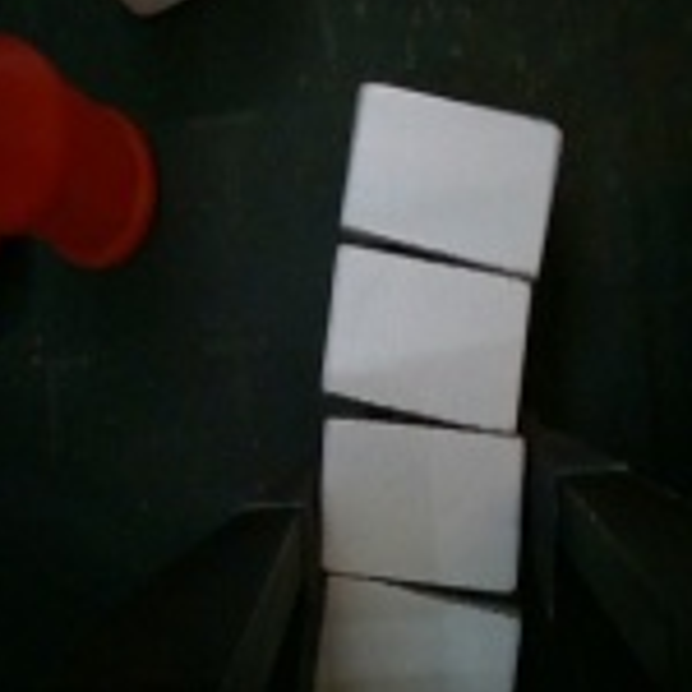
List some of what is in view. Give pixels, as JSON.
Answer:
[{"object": "white sushi roll", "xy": [426, 505]}]

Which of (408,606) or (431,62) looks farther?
(431,62)

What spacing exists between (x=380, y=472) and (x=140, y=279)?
0.08 meters

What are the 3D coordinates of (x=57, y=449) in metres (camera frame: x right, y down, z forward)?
(-0.070, 0.019, 0.184)

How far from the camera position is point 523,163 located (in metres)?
0.13

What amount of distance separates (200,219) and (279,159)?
0.072ft

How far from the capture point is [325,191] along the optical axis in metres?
0.17

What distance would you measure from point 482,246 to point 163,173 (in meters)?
0.09

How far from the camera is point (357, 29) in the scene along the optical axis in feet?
0.56

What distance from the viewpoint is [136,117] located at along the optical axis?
0.595 ft

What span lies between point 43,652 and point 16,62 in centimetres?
10.7

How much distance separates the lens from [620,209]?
155 millimetres

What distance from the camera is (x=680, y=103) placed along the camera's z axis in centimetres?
15.3

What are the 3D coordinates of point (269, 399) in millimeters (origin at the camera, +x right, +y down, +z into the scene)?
(-17, 9, 172)

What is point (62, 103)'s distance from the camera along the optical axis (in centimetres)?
14.3

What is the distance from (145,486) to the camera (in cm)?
17.8

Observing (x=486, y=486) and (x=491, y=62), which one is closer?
(x=486, y=486)
